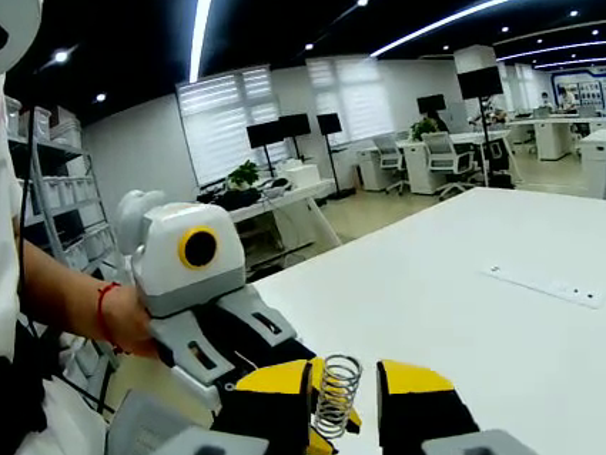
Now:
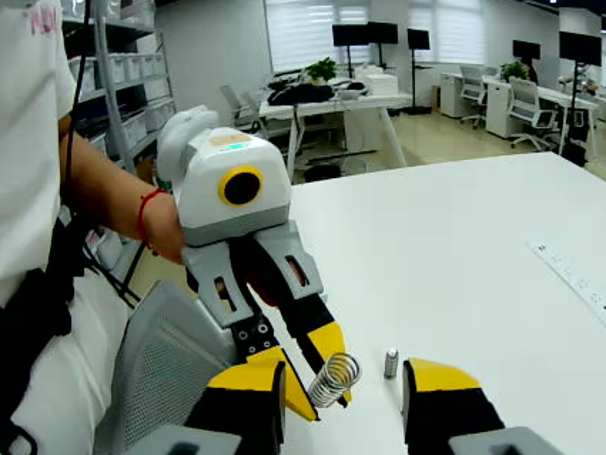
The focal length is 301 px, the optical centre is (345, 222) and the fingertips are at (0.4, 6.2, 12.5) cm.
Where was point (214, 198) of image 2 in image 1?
[176, 261]
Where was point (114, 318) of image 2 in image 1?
[91, 425]
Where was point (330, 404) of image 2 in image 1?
[341, 433]
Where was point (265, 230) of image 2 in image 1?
[227, 295]
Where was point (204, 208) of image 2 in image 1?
[167, 273]
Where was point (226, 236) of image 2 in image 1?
[190, 304]
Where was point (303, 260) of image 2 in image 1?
[269, 314]
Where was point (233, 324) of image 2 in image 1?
[216, 379]
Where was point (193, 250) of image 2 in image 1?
[160, 321]
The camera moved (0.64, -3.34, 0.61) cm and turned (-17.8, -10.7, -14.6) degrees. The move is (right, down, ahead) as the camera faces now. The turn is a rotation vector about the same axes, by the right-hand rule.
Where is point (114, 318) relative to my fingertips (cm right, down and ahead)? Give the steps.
Same point in image 1: (91, 425)
Lens distortion: too large to triangulate
Depth ≈ 23.1 cm
Right of the camera ≈ -23.7 cm
Down from the camera ≈ 9.9 cm
Offset = (right, down, depth) − fingertips = (-23.7, 9.9, 23.1) − (0.4, 6.2, 12.5) = (-24.1, 3.7, 10.6) cm
Between the fingers? no
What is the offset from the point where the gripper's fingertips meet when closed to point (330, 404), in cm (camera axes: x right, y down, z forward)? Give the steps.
Same point in image 1: (341, 433)
Lens distortion: too large to triangulate
Depth ≈ 13.9 cm
Right of the camera ≈ -0.8 cm
Down from the camera ≈ 9.7 cm
Offset = (right, down, depth) − fingertips = (-0.8, 9.7, 13.9) − (0.4, 6.2, 12.5) = (-1.2, 3.5, 1.4) cm
Between the fingers? no
